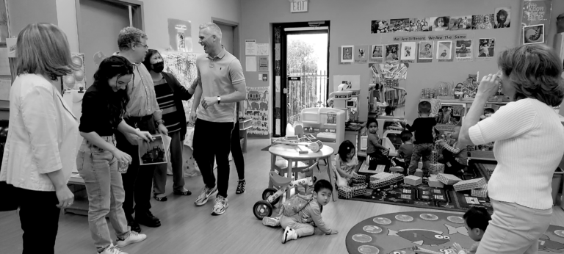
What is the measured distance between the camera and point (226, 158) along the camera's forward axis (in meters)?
3.35

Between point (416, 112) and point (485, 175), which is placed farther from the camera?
point (416, 112)

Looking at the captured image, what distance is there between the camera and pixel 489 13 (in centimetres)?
510

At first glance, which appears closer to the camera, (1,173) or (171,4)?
(1,173)

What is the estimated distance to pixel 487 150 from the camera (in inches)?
190

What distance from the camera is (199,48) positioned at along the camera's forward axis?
5.15 meters

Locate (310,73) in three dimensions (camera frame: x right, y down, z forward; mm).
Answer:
(465, -888, 6355)

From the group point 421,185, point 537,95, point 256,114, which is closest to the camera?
point 537,95

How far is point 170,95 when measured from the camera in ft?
11.2

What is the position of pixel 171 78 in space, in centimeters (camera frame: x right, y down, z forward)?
(-99, -43, 347)

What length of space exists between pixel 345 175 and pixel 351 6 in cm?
296

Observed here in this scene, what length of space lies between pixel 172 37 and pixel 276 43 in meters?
2.20

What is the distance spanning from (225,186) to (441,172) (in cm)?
261

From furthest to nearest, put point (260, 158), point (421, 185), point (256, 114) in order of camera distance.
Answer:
1. point (256, 114)
2. point (260, 158)
3. point (421, 185)

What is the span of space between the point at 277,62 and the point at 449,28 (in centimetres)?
267

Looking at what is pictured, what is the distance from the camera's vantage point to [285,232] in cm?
279

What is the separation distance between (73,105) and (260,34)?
3540 mm

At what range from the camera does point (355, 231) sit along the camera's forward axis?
2.93 metres

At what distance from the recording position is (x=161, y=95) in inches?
131

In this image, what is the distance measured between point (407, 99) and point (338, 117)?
5.07ft

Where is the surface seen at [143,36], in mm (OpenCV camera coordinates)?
(-968, -634, 2701)

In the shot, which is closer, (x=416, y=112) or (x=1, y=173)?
(x=1, y=173)

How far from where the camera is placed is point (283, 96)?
21.7 feet
